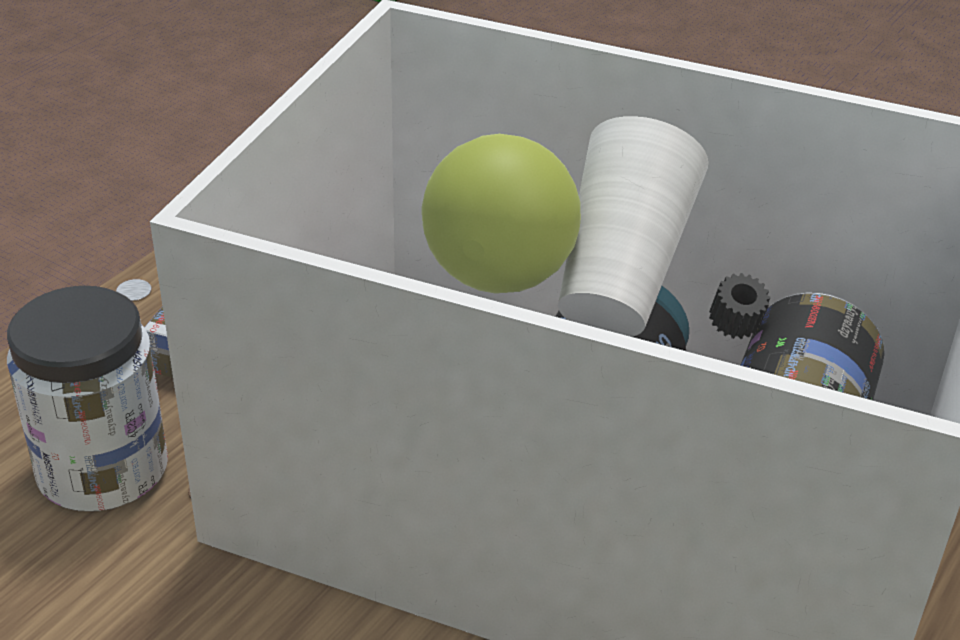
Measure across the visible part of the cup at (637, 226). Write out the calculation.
Physical span ≈ 5.3 cm
Edge pixels: (581, 212), (679, 237)
Span in the image = sqrt((679 - 581)^2 + (237 - 212)^2) = 101 px
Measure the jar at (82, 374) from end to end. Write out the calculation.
Physical span ≈ 12.9 cm
Edge pixels: (62, 288), (115, 506)
Span in the image = sqrt((115 - 62)^2 + (506 - 288)^2) = 224 px
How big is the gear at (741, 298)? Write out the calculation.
Physical span ≈ 3.5 cm
Edge pixels: (726, 335), (751, 277)
Span in the image = sqrt((751 - 726)^2 + (335 - 277)^2) = 63 px
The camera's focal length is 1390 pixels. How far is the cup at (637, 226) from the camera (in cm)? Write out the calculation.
Depth = focal length * physical span / span in the image = 1390 * 5.3 / 101 = 72.9 cm
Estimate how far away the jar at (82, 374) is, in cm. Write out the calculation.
Depth = focal length * physical span / span in the image = 1390 * 12.9 / 224 = 80.0 cm
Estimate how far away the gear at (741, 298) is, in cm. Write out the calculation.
Depth = focal length * physical span / span in the image = 1390 * 3.5 / 63 = 77.2 cm
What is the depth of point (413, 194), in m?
0.91
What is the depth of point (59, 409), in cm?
75.0
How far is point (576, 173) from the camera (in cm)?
85.2
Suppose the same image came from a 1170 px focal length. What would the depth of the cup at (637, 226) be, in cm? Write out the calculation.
Depth = focal length * physical span / span in the image = 1170 * 5.3 / 101 = 61.4 cm
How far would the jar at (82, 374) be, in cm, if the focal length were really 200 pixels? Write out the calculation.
Depth = focal length * physical span / span in the image = 200 * 12.9 / 224 = 11.5 cm
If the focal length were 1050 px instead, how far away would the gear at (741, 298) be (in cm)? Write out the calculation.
Depth = focal length * physical span / span in the image = 1050 * 3.5 / 63 = 58.3 cm
